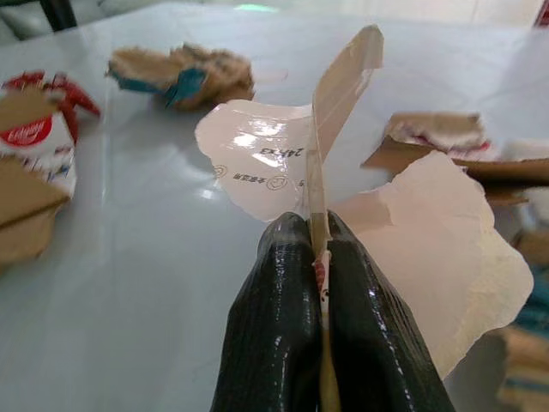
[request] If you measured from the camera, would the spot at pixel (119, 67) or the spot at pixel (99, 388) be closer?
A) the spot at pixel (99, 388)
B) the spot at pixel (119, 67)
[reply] A) the spot at pixel (99, 388)
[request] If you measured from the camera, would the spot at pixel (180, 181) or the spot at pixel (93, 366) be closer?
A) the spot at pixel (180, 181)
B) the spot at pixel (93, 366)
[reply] B) the spot at pixel (93, 366)
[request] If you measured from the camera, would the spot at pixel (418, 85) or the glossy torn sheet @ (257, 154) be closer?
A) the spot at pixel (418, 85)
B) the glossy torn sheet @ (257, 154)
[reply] B) the glossy torn sheet @ (257, 154)
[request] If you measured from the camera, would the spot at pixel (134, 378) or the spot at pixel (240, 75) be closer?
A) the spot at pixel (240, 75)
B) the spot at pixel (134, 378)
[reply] B) the spot at pixel (134, 378)
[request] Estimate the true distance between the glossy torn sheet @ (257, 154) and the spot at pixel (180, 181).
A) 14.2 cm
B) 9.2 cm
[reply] B) 9.2 cm
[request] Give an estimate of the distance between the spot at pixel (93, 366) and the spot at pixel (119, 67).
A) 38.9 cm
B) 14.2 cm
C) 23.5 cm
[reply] C) 23.5 cm
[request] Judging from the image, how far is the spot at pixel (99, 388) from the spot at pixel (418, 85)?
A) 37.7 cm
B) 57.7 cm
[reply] A) 37.7 cm
